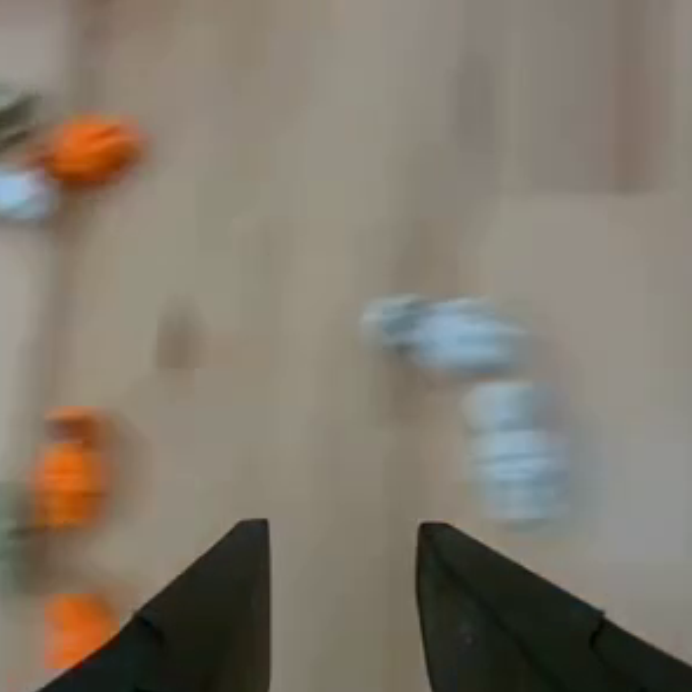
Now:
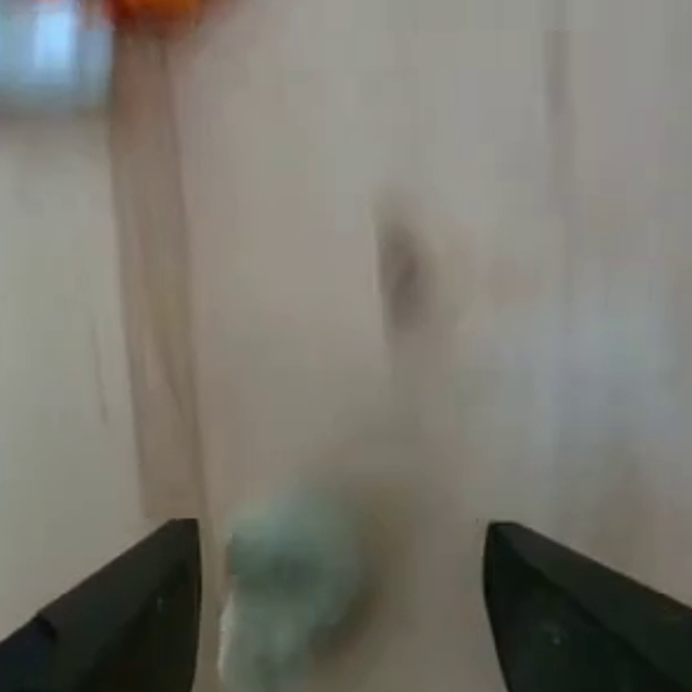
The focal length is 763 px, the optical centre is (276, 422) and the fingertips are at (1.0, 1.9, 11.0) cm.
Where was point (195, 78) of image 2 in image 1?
[99, 220]
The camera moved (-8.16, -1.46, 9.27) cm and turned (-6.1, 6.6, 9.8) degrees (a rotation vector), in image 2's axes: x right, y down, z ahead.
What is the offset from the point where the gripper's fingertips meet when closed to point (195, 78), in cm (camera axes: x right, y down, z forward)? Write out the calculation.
Same point in image 1: (99, 220)
Lens distortion: small
Without the rotation = (99, 220) rotated by (6.1, -6.6, -9.8) degrees = (-46, 165)
Disparity in x = -46 - 195 = -241 px
Pixels from centre = -46 - 276 = -322 px
Depth = (focal length · move right - pixels from centre · move ahead) / disparity = (763 · (-8.16) - (-322) · 9.27) / (-241) = (-6226.08 - (-2984.94)) / (-241) = -3241.14 / (-241) = 13.4 cm
Right of the camera = (x - centre x) · depth / focal length = (195 - 276) · 13.4 / 763 = -1.4 cm
Down from the camera = (y - centre y) · depth / focal length = (78 - 422) · 13.4 / 763 = -6.0 cm
From the fingertips = (right, down, depth) - fingertips = (-1.4, -6.0, 13.4) - (1.0, 1.9, 11.0) = (-2.4, -7.9, 2.4) cm
If I closed now, would that point be between the fingertips? no
